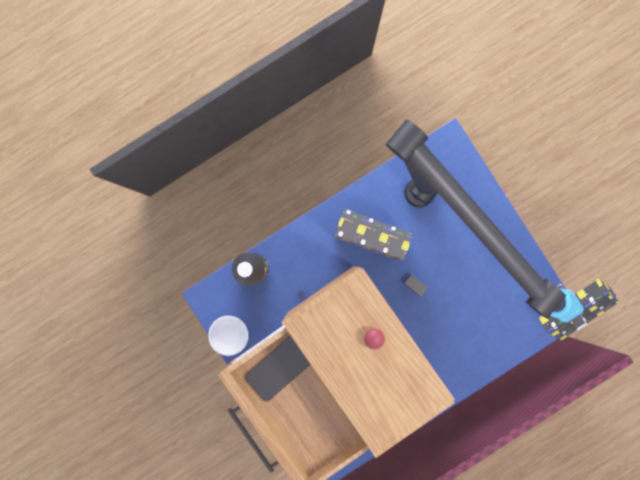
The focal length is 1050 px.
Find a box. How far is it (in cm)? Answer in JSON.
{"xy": [591, 308], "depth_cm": 232.7}
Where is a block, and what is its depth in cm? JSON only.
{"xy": [415, 285], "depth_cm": 254.2}
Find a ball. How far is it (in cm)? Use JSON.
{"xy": [374, 339], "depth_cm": 211.1}
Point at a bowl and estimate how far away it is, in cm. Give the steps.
Pixel: (228, 335)
Edges: (209, 335), (247, 335)
Apparent size = 247 − 209 = 38 px
True size ≈ 9.2 cm
Depth = focal length × true size / apparent size = 1050 × 9.2 / 38 = 254.2 cm
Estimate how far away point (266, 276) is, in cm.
257.3
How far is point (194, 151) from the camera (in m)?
2.983
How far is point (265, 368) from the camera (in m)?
2.280
